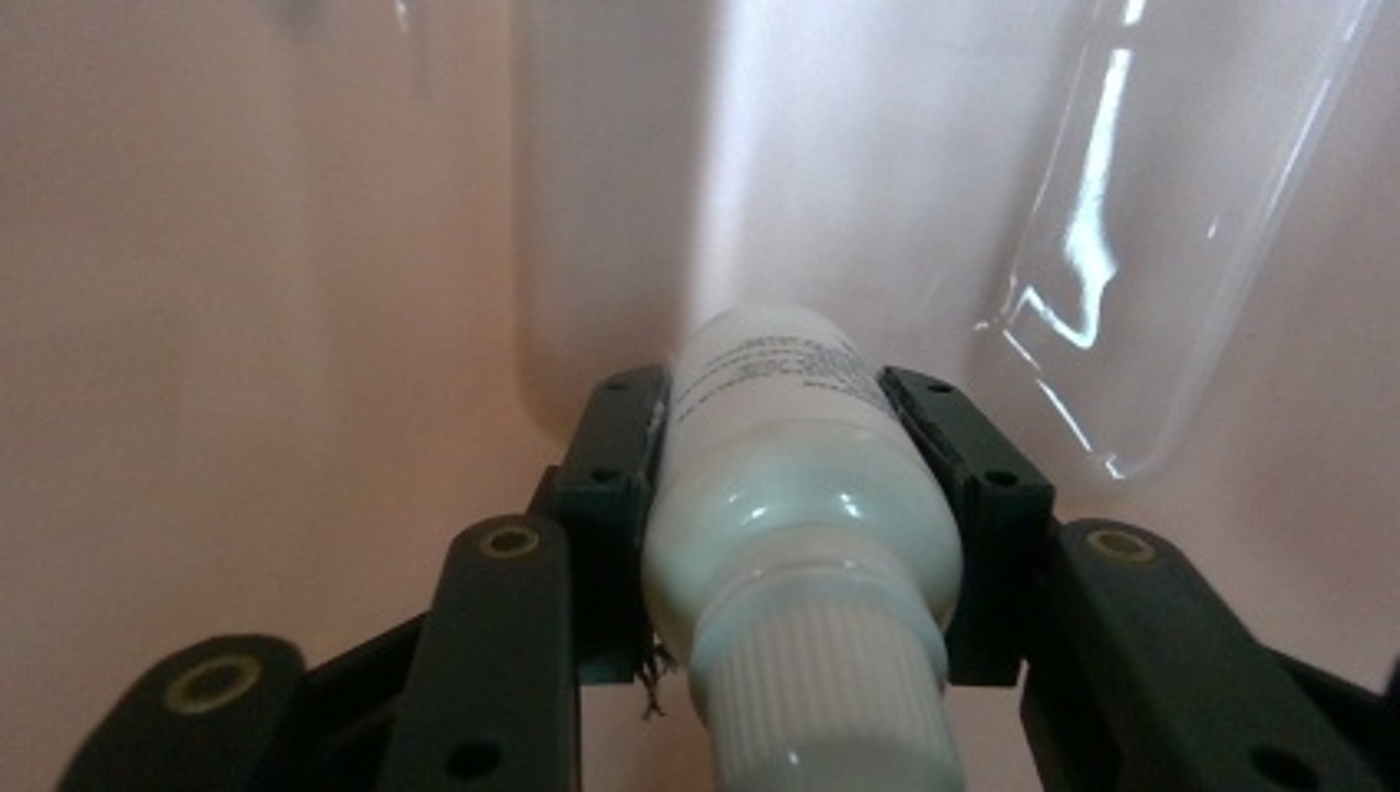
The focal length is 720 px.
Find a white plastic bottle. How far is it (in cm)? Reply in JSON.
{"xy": [804, 552], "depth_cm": 6.5}
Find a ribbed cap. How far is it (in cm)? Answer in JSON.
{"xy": [820, 697], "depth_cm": 5.5}
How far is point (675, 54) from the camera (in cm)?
12.4
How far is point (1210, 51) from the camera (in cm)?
11.9
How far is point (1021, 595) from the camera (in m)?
0.08
